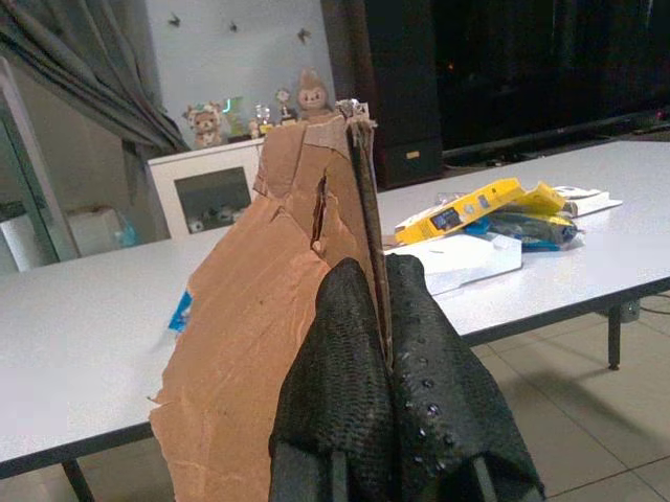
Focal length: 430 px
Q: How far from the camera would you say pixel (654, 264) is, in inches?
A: 17.5 inches
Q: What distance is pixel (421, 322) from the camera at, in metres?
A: 0.070 metres
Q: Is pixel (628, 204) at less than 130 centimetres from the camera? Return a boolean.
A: true
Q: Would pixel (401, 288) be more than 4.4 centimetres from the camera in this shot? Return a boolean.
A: true
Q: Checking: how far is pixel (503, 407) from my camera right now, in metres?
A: 0.062 metres
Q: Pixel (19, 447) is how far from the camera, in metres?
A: 0.361 metres
